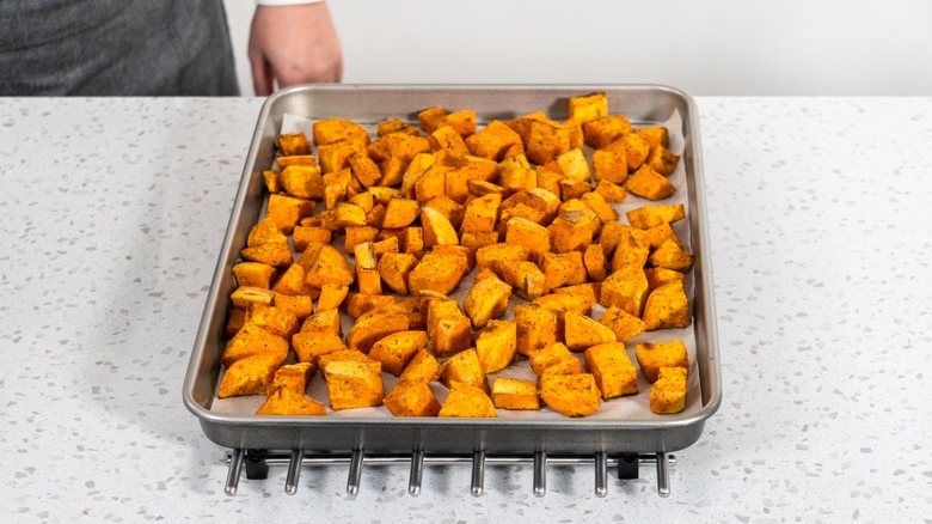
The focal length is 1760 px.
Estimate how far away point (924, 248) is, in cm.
130.1
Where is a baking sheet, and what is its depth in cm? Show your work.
Location: (522, 369)
Opposite edges: (221, 376), (691, 282)
Size in the image = sqrt((691 - 221)**2 + (376 - 282)**2) = 479 px
Real size ~ 31.2 cm
Distance = focal length * real size / size in the image = 1760 * 31.2 / 479 = 114.6 cm
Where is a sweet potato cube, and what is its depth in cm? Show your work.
Location: (290, 404)
Opposite edges: (263, 402), (326, 408)
Size in the image = sqrt((326 - 263)**2 + (408 - 402)**2) = 63 px
Real size ~ 4.0 cm
Distance = focal length * real size / size in the image = 1760 * 4.0 / 63 = 111.7 cm
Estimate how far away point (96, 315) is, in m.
1.257
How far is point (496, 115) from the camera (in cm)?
144.3
